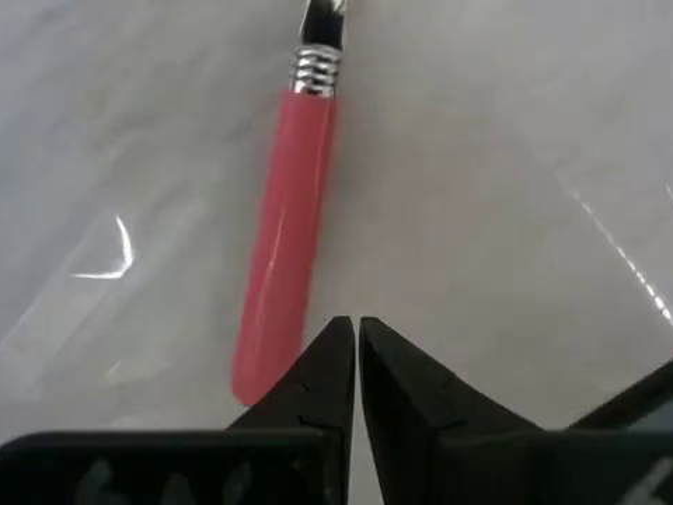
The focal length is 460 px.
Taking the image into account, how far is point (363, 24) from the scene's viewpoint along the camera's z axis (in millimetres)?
112

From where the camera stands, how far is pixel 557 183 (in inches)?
5.68

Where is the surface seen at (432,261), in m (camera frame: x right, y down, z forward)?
(0.031, 0.003, 0.150)

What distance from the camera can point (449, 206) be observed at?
0.141 meters

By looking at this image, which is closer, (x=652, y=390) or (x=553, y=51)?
(x=553, y=51)

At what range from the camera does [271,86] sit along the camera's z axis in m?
0.115

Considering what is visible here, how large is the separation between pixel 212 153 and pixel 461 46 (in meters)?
0.071

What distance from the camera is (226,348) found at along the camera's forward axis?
15.2cm

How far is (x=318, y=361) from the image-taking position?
78 millimetres

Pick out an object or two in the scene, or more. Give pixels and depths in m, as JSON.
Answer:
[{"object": "pink-handled fork", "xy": [285, 211], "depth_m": 0.119}]

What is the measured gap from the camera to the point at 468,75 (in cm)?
12.3

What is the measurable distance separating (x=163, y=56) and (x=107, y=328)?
84 millimetres

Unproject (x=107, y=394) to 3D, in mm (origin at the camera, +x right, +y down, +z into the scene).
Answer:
(-79, 49, 152)

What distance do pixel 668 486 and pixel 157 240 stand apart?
12.3cm

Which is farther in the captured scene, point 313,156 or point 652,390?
point 652,390

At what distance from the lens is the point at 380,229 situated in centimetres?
14.1

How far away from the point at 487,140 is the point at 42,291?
13.7cm
